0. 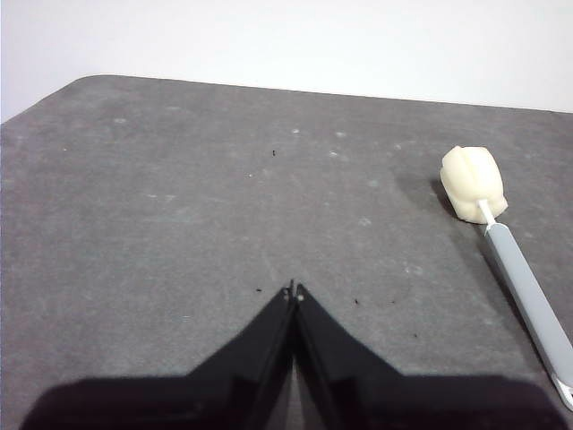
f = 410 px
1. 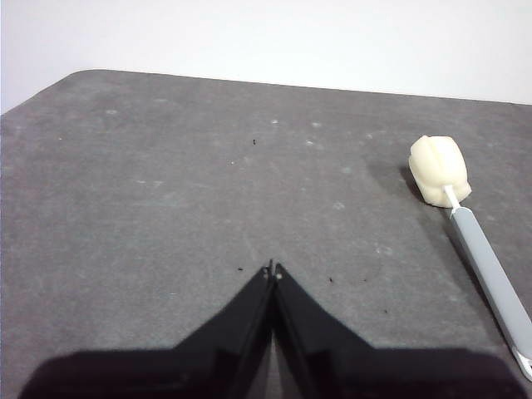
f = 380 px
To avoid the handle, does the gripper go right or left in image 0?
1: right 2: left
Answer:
2
